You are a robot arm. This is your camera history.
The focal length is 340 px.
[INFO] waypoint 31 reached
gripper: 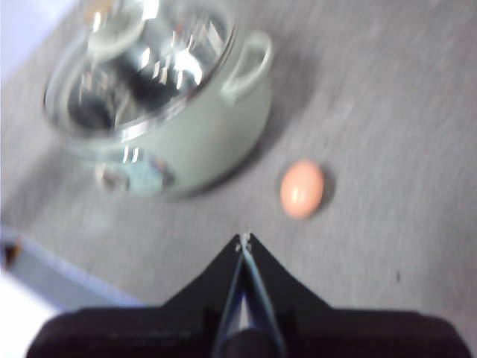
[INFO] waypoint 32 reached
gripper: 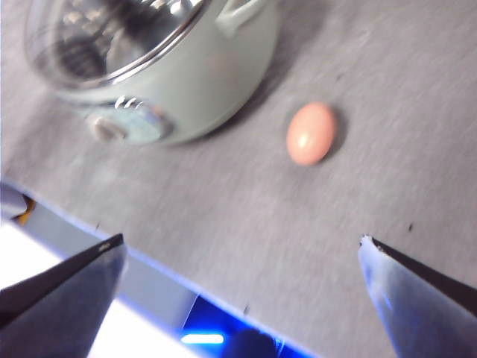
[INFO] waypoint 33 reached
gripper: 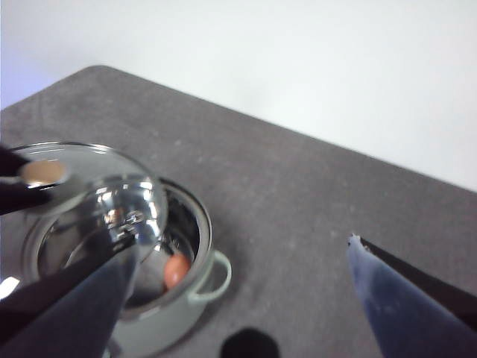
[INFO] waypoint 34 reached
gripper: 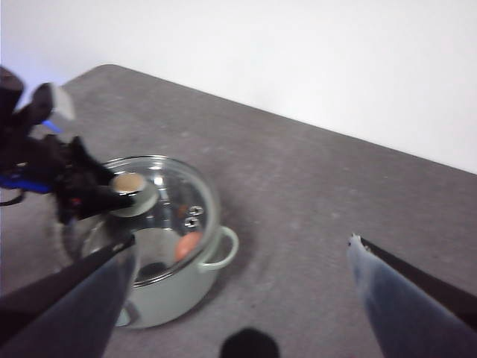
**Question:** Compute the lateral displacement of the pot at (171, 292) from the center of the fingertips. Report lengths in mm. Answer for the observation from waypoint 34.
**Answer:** left 93 mm

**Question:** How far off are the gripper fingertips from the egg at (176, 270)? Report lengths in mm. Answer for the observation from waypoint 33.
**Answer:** 355 mm

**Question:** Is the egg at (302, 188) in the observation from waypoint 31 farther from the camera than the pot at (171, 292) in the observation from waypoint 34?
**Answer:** no

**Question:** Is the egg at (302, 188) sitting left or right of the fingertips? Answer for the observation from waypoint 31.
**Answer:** right

